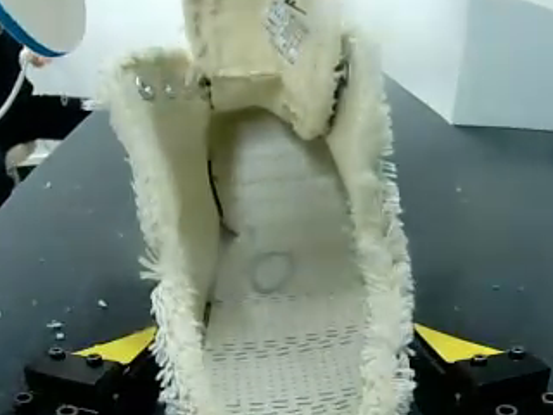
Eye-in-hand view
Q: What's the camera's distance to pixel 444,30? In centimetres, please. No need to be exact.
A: Approximately 31 centimetres.
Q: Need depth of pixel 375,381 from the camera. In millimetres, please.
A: 76 millimetres, roughly.
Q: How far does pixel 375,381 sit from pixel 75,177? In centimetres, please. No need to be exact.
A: They're about 25 centimetres apart.
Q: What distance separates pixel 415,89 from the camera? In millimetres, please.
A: 391 millimetres or so.
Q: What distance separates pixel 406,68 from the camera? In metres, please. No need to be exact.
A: The camera is 0.41 metres from pixel 406,68.
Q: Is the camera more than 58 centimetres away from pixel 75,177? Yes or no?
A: No.
